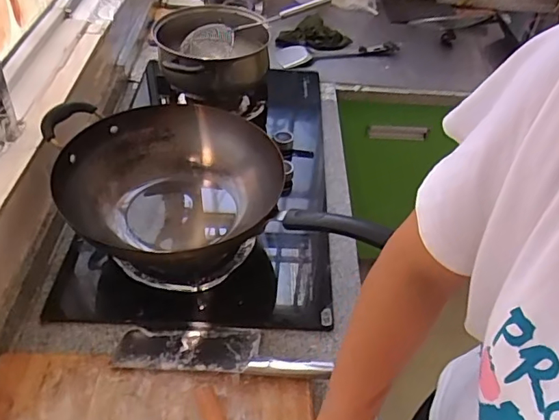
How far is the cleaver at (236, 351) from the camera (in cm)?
67.5
